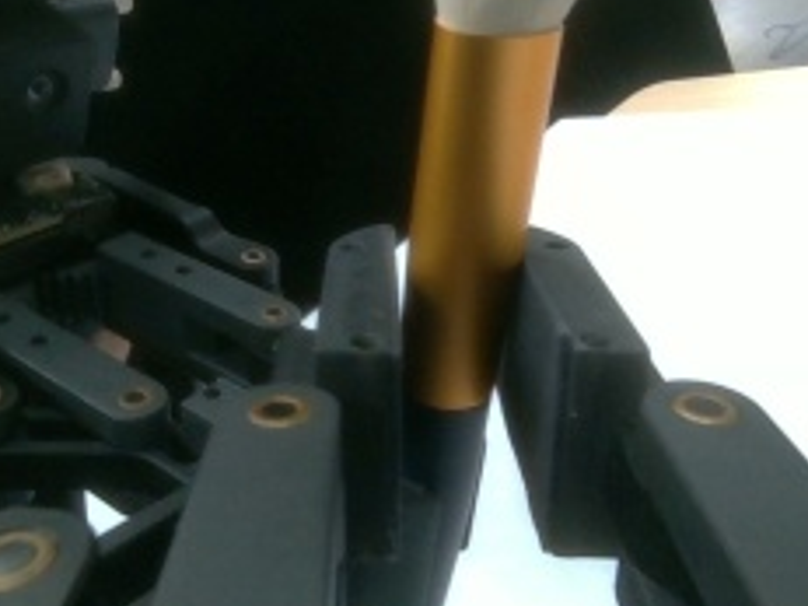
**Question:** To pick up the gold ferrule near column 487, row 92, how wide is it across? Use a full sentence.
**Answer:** To grasp the gold ferrule near column 487, row 92, the gripper must open about 1.3cm.

